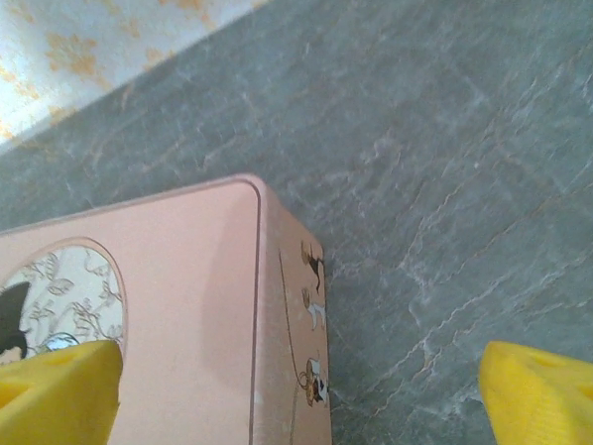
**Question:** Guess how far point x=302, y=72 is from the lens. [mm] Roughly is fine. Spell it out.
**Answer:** Three hundred fourteen millimetres.

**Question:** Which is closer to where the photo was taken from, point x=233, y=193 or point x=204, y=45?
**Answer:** Point x=233, y=193.

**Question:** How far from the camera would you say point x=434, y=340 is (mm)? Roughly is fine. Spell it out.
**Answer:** Two hundred one millimetres.

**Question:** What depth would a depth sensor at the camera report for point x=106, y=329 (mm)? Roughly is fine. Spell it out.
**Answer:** One hundred eighty millimetres.

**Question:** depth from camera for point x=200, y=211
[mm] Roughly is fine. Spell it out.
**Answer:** One hundred eighty-five millimetres.

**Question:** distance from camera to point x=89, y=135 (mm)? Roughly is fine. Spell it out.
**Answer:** Four hundred one millimetres.

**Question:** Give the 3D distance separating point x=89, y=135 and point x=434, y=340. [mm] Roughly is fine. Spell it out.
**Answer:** Three hundred eighty-one millimetres.

